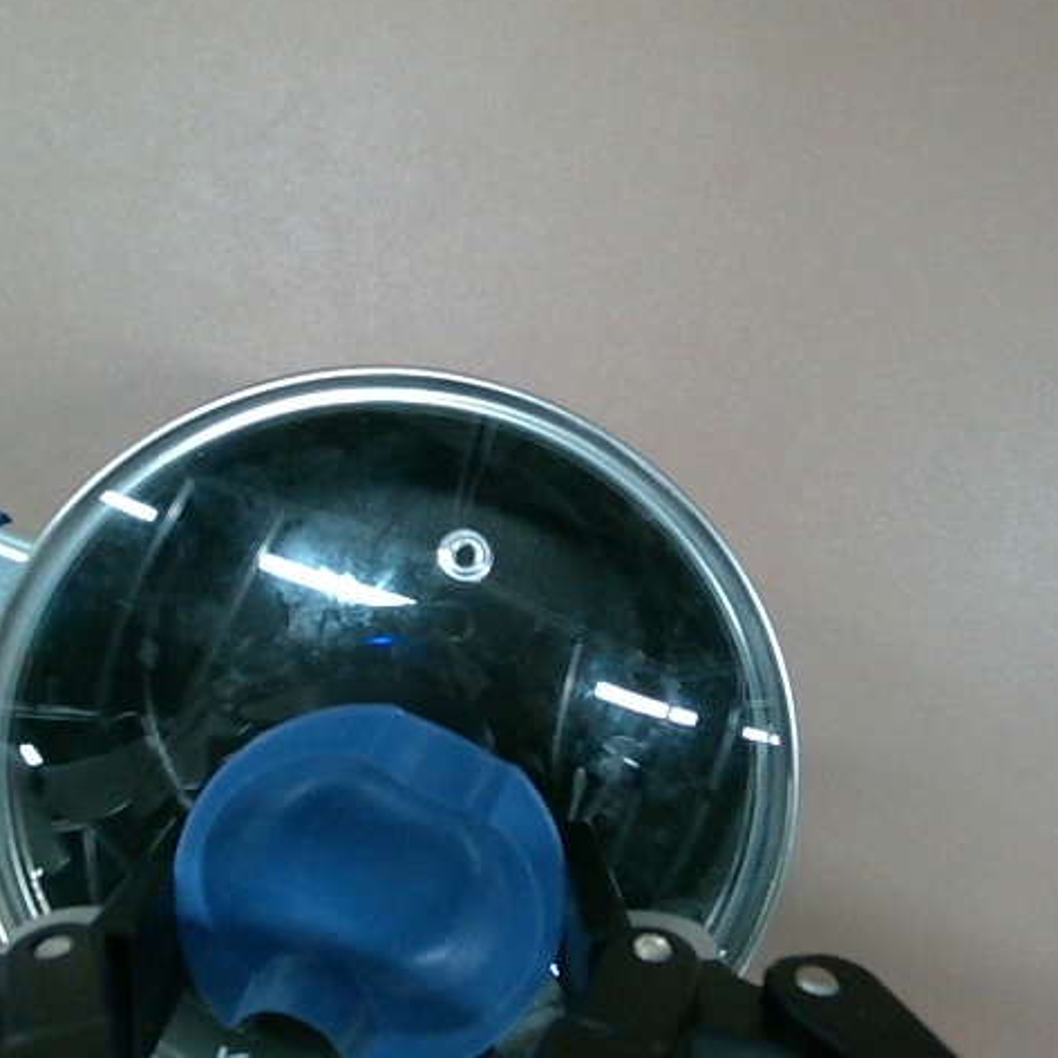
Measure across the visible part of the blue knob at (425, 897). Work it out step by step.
Real size ≈ 5.9 cm
Endpoints: (183, 829), (558, 935)
Apparent size = √((558 - 183)² + (935 - 829)²) = 390 px
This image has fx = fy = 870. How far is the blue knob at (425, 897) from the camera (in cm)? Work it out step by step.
Depth = focal length × real size / apparent size = 870 × 5.9 / 390 = 13.2 cm
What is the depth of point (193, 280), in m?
0.259
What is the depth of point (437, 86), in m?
0.256
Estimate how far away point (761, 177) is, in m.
0.260
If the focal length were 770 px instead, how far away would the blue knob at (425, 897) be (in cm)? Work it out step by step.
Depth = focal length × real size / apparent size = 770 × 5.9 / 390 = 11.6 cm
